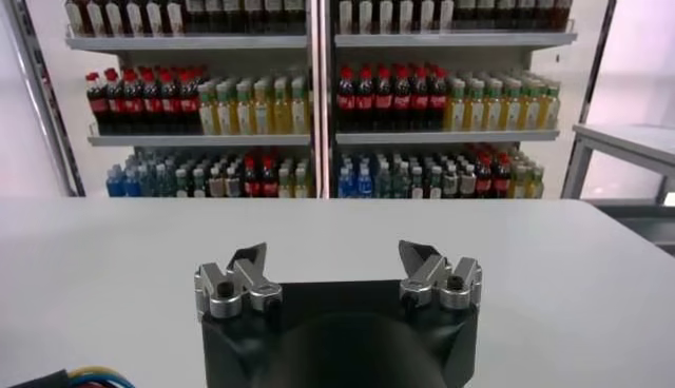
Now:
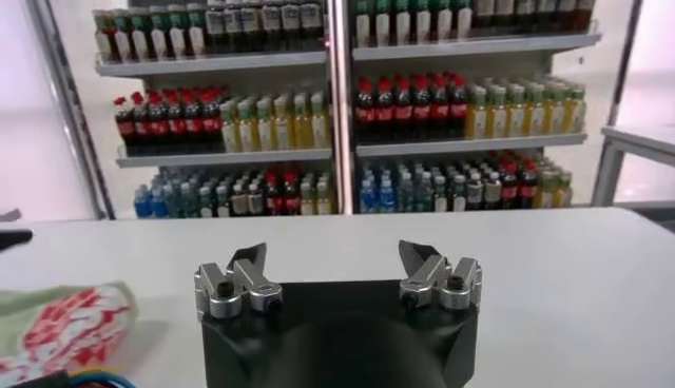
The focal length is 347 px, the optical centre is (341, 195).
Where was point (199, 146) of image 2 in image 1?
[176, 126]
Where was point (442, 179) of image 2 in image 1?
[419, 170]
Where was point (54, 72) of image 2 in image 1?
[21, 41]
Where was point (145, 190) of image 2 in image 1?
[118, 170]
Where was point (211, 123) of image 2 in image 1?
[188, 104]
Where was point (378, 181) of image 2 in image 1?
[356, 170]
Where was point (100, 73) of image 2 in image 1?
[71, 46]
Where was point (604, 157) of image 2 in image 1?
[574, 154]
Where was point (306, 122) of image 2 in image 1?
[286, 107]
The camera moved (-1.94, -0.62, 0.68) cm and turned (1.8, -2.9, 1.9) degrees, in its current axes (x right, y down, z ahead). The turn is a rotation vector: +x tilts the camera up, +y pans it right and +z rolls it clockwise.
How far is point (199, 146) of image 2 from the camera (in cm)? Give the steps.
Match in image 1: (176, 126)
Lens distortion: small
Without the rotation = (176, 126) rotated by (-1.8, 2.9, -1.9) degrees = (196, 144)
Parallax in x = 196 − 199 = -3 px, too small to triangulate
Depth ≈ 140.7 cm
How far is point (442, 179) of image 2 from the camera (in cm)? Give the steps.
Match in image 1: (419, 170)
Lens distortion: small
Without the rotation = (419, 170) rotated by (-1.8, 2.9, -1.9) degrees = (437, 178)
Parallax in x = 437 − 442 = -5 px, too small to triangulate
Depth ≈ 137.0 cm
